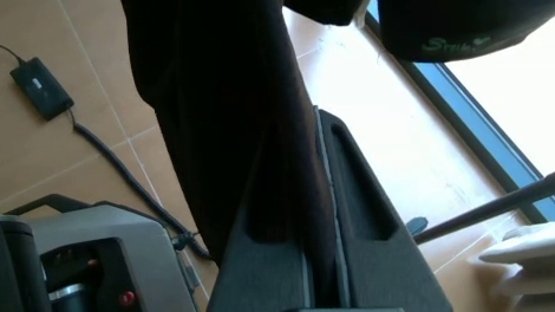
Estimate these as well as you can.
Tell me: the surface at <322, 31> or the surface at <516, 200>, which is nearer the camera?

the surface at <516, 200>

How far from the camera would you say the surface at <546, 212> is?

Maybe 1.171 m.

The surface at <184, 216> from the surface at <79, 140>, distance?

I'd say 0.426 m.

